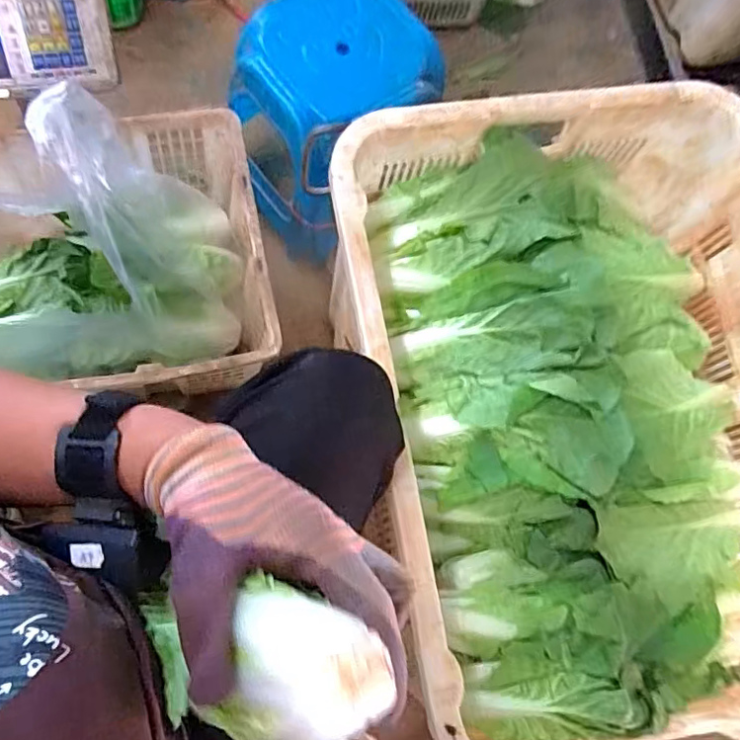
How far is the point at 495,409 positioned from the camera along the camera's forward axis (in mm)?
605

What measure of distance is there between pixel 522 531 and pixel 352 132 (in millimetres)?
454

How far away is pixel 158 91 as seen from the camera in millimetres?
1106

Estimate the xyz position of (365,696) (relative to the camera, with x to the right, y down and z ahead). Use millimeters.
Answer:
(-2, 112, 178)

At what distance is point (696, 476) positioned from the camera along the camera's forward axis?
65.0cm

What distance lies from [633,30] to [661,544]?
1094mm

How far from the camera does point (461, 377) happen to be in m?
0.63

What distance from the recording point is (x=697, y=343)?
735 mm

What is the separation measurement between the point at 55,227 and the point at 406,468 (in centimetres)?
60.6

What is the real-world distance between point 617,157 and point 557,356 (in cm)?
31.6

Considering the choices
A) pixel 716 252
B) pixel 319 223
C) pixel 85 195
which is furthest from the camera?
pixel 319 223

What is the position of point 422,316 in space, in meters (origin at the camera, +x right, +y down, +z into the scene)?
(0.051, -0.052, 0.665)

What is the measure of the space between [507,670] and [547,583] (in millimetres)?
99

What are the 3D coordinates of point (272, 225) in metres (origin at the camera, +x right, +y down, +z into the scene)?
(-0.170, -0.228, 0.959)

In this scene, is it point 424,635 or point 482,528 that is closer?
point 424,635

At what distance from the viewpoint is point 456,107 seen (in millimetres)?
681

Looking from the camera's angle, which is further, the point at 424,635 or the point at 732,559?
the point at 732,559

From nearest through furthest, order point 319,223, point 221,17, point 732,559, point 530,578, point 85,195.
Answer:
point 85,195
point 530,578
point 732,559
point 319,223
point 221,17

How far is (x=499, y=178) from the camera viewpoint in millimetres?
719

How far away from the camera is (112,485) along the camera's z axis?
10.56 inches

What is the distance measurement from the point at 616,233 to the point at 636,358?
16.2 centimetres

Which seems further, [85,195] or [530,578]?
[530,578]

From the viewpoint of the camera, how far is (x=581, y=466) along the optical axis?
0.58m
